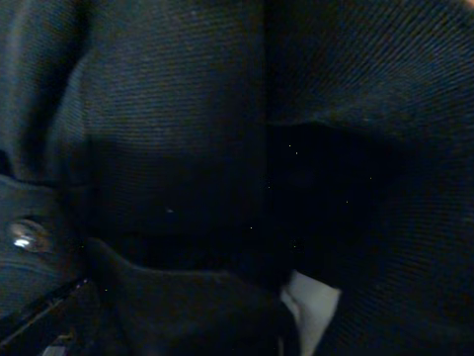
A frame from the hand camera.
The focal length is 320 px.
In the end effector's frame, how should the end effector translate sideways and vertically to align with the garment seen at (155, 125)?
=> left 2.3 centimetres, up 4.8 centimetres
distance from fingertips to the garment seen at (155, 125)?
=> about 5.4 centimetres
